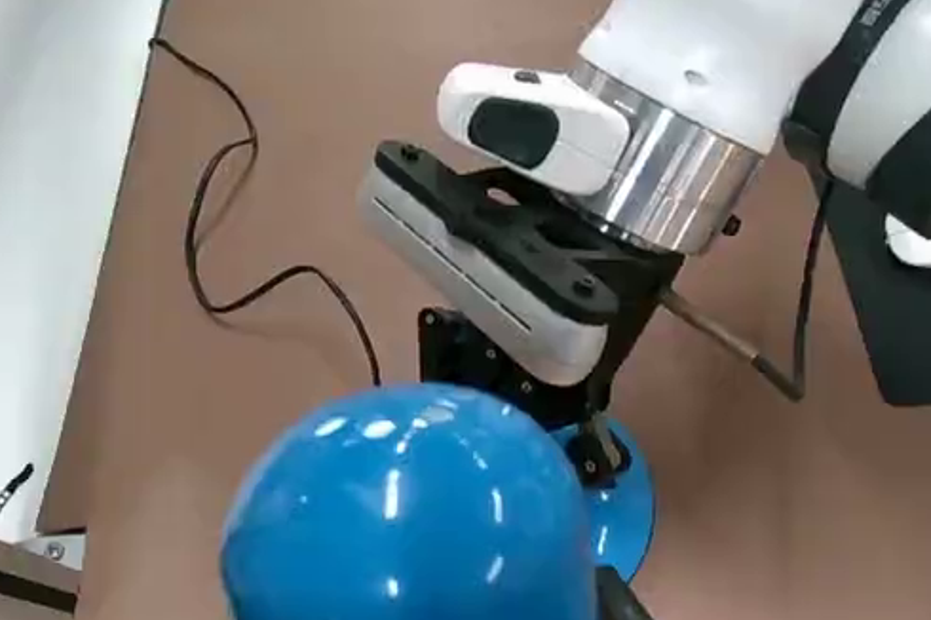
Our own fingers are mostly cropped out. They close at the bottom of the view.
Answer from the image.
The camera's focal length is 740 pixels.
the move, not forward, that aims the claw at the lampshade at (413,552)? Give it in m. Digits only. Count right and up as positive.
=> -0.004, +0.033
